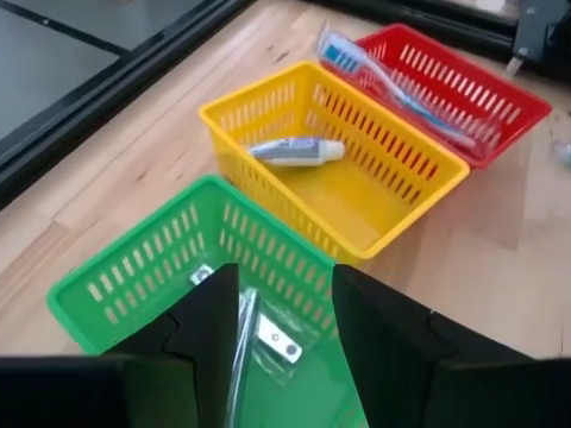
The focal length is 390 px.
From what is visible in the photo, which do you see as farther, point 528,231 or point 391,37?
point 391,37

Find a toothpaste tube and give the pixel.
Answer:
[299, 150]

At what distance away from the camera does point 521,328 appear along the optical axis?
0.258 m

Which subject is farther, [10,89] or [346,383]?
[10,89]

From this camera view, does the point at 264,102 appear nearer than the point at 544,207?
Yes

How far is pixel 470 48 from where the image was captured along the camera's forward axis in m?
0.464

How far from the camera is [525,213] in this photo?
320 millimetres

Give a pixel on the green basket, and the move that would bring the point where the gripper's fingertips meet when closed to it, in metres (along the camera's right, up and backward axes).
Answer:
(149, 268), offset (-0.079, -0.011, -0.105)

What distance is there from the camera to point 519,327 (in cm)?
25.8

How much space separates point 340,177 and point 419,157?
0.061 meters

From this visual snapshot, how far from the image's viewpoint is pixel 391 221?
0.292m

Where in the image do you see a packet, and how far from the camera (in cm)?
(268, 339), 22.0 cm

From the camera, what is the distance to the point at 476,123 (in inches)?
13.76

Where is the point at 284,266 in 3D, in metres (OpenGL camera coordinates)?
(-0.001, -0.031, -0.223)

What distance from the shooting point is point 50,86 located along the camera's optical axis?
1.597 m

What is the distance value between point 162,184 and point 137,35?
6.485 ft

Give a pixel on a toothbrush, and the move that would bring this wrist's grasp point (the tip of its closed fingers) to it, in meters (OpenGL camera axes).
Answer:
(391, 87), offset (0.082, 0.119, -0.199)

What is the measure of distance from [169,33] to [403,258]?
315 mm

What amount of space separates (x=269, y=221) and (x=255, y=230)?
0.015 metres

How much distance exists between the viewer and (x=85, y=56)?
1.759 meters

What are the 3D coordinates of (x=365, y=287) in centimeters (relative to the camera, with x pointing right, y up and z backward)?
(1.8, -1.7, -8.9)
